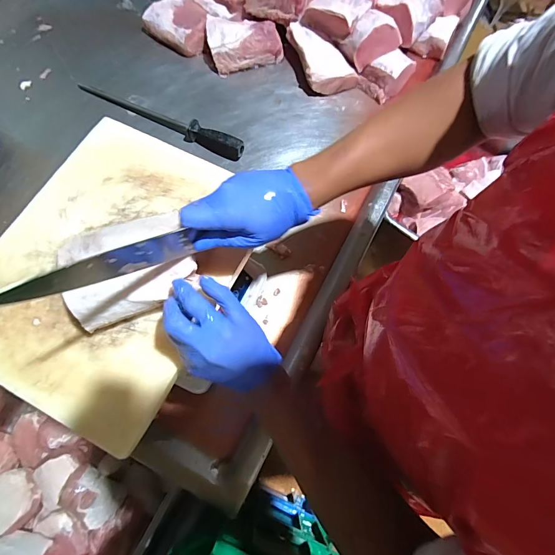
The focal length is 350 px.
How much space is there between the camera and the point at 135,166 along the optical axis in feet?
1.675

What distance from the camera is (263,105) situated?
2.574 ft

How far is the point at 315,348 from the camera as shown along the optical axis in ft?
1.914

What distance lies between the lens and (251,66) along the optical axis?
2.685ft

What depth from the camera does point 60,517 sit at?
897mm

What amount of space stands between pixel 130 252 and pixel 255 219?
123 millimetres

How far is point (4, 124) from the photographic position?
2.534 feet

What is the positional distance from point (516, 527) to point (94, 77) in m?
1.012

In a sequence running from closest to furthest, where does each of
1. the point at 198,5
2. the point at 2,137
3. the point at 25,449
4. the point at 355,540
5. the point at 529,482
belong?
the point at 529,482, the point at 355,540, the point at 2,137, the point at 198,5, the point at 25,449

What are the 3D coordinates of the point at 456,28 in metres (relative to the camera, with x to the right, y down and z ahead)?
(0.445, -0.620, 0.875)

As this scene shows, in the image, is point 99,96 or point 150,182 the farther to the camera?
point 99,96

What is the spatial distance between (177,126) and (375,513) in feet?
2.471

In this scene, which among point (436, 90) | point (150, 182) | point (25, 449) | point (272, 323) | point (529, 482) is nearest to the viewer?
point (529, 482)

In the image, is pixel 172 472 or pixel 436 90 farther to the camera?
pixel 172 472

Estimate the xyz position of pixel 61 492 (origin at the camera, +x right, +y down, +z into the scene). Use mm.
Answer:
(-563, 561, 916)

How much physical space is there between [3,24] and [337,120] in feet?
2.881

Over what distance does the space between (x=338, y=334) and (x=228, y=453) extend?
279mm

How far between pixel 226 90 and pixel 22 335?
0.657m

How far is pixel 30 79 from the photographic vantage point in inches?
32.01

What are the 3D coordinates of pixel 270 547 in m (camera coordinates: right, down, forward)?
(-0.015, 0.556, 0.724)

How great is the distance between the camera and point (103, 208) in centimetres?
49.3

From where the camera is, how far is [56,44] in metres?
0.861

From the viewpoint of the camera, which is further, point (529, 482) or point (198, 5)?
point (198, 5)
